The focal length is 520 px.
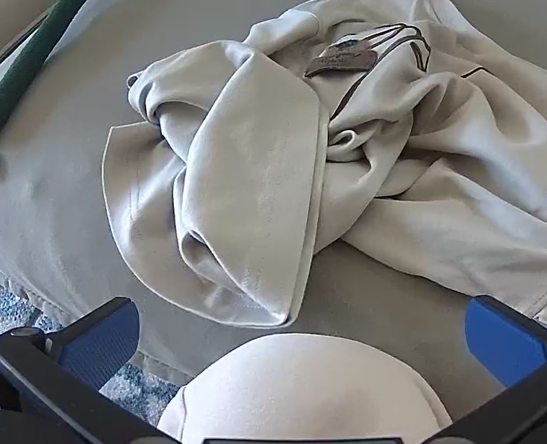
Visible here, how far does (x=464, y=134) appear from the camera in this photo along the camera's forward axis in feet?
0.875

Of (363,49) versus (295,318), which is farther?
(363,49)

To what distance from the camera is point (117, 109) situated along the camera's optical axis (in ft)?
1.197

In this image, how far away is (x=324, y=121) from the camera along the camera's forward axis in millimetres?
275

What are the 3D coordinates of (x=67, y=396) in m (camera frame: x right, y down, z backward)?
(-0.033, 0.029, -0.075)

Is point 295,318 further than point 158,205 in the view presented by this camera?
No

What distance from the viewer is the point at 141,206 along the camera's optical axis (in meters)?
0.286

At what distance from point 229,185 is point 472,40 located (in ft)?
0.837

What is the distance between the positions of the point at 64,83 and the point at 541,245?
1.245 ft

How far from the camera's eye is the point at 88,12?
1.595 feet

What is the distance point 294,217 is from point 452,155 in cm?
10.1

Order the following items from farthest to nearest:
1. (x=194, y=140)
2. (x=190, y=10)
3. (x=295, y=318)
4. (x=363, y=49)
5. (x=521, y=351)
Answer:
(x=190, y=10), (x=363, y=49), (x=194, y=140), (x=295, y=318), (x=521, y=351)

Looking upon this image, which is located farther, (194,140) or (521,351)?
(194,140)

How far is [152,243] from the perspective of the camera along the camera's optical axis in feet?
0.913

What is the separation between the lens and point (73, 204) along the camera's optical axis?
32.2 centimetres

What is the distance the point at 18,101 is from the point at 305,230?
30.0 centimetres

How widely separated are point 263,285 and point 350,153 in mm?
87

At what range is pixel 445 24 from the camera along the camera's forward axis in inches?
15.33

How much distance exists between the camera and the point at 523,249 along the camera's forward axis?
0.228 metres

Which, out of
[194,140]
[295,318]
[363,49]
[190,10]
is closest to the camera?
[295,318]

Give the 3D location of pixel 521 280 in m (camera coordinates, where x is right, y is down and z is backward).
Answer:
(0.121, 0.031, -0.230)

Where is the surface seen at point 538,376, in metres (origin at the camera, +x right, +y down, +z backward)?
(0.045, 0.028, -0.078)
